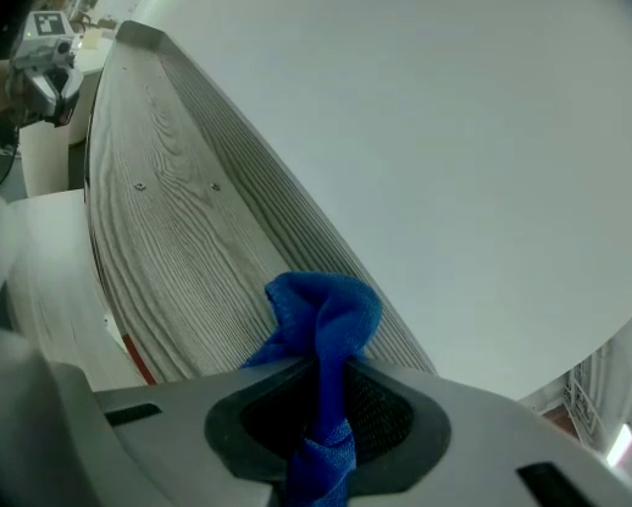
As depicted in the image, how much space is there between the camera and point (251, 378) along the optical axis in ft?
0.232

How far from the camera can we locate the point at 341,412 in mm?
90

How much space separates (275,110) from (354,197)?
0.438 feet

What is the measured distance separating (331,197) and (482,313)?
0.589ft

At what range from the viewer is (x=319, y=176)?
170 mm

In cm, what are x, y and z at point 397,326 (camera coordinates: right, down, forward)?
(8.3, 7.5, 16.9)

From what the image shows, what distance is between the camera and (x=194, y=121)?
0.193 m

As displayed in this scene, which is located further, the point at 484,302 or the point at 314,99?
the point at 314,99

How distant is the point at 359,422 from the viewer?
0.258 ft

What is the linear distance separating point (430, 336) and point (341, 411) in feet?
0.402

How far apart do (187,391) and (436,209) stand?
187 mm

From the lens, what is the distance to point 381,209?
15.0 centimetres

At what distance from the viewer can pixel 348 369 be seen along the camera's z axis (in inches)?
3.73

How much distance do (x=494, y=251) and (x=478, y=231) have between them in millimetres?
22

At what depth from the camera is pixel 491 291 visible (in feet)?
0.381

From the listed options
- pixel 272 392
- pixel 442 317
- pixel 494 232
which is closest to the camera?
pixel 272 392

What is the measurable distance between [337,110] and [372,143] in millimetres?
48

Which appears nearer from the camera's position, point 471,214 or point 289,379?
point 289,379

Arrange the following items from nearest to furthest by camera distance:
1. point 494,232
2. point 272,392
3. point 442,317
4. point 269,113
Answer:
point 272,392 → point 494,232 → point 442,317 → point 269,113

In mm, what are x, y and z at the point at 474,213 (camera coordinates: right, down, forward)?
(123, -34, 114)

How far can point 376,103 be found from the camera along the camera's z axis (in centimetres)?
13.0

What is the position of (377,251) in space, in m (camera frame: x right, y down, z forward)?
(0.056, -0.003, 0.161)
